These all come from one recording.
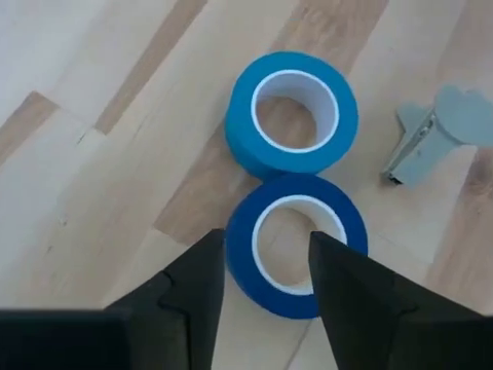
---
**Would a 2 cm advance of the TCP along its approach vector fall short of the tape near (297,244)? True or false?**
true

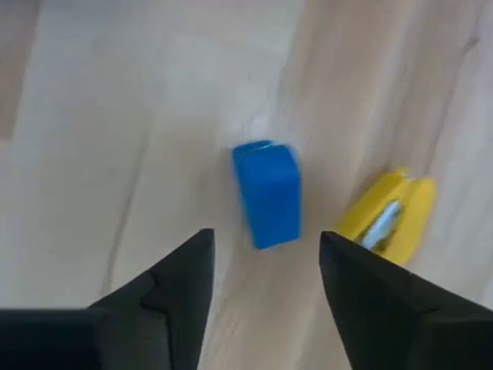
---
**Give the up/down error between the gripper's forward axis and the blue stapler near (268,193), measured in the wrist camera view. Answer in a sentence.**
Move 1.2 cm up.

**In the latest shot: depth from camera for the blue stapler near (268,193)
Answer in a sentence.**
That's 11.7 cm.

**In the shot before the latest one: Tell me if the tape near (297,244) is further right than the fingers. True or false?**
true

